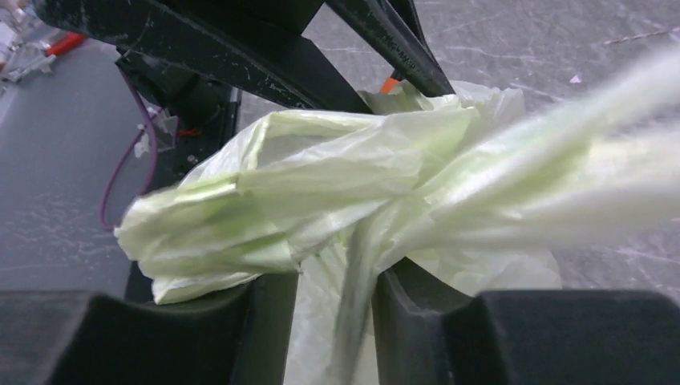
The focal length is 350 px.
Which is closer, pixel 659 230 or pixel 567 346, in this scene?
pixel 567 346

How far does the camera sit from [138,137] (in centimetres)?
53.3

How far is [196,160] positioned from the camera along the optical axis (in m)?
0.474

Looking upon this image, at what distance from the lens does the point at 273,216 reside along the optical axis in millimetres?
82

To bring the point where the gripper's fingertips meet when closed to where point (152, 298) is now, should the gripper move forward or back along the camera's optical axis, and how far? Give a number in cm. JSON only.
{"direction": "forward", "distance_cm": 25.3}

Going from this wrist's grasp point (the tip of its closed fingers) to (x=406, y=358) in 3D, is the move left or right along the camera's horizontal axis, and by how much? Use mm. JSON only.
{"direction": "right", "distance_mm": 17}

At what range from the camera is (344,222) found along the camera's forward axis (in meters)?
0.087

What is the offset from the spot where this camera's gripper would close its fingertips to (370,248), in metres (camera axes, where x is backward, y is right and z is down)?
(0.050, 0.013, -0.002)

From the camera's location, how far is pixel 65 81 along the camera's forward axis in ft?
2.191

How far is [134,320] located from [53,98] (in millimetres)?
833

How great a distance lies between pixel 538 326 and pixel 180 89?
48.4cm

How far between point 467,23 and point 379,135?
47.6 centimetres

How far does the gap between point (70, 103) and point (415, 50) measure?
0.747 m

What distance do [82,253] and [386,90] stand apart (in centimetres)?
45.9

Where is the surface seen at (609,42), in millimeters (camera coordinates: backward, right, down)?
(-413, 315, -178)

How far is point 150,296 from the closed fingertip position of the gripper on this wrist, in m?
0.355

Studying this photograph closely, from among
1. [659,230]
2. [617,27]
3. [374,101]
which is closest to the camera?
[374,101]

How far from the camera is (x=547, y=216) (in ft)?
0.303

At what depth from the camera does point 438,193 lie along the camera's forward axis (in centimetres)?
9.4

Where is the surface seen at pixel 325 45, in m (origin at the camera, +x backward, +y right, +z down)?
(-0.532, -0.031, -0.223)

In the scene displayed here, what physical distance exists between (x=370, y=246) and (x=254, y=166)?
41 mm

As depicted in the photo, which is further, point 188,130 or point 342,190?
point 188,130

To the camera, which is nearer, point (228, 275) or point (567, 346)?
point (567, 346)

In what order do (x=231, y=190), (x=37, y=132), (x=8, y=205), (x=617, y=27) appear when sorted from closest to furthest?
(x=231, y=190) < (x=617, y=27) < (x=8, y=205) < (x=37, y=132)

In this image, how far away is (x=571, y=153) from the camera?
0.093 metres

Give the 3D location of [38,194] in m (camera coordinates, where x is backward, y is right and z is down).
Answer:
(-0.538, -0.481, 0.006)

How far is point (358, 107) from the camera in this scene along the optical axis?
0.132 metres
